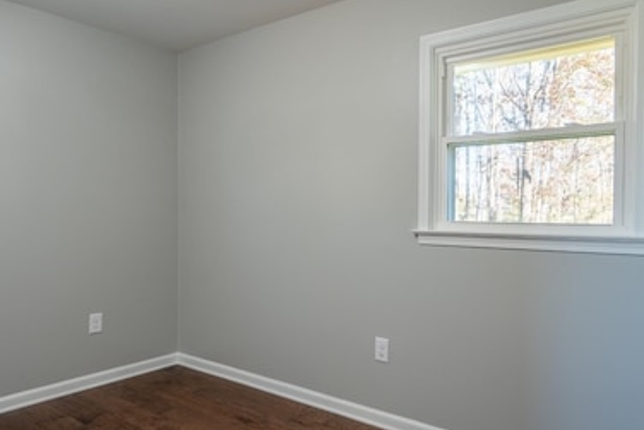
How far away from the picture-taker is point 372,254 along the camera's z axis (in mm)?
2790

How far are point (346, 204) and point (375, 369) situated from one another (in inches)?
37.4

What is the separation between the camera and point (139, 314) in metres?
3.63

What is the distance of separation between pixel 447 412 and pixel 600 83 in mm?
1722

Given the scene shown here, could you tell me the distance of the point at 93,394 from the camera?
3202 mm

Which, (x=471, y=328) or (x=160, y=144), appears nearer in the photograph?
(x=471, y=328)

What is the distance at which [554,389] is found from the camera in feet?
7.18

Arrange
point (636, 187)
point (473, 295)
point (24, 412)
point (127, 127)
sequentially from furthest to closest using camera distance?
point (127, 127) → point (24, 412) → point (473, 295) → point (636, 187)

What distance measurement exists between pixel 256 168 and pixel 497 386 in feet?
6.53

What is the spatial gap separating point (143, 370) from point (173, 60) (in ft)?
7.69

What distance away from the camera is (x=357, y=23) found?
2855 millimetres

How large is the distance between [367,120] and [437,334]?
123 centimetres

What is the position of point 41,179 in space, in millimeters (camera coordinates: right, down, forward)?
(-1744, -222, 3115)

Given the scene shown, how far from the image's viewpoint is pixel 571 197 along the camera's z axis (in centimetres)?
223

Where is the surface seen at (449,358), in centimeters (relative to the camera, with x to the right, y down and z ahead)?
(65, 73, 250)

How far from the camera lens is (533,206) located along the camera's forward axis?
233 cm

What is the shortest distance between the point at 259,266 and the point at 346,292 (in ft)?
2.38

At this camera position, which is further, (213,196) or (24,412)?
(213,196)

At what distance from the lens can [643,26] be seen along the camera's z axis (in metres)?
1.97

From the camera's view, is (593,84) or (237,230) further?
(237,230)

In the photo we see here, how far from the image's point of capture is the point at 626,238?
2.00m

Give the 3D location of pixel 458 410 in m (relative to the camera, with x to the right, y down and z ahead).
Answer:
(0.69, 0.99, 2.47)

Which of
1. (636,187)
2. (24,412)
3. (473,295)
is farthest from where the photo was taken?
(24,412)
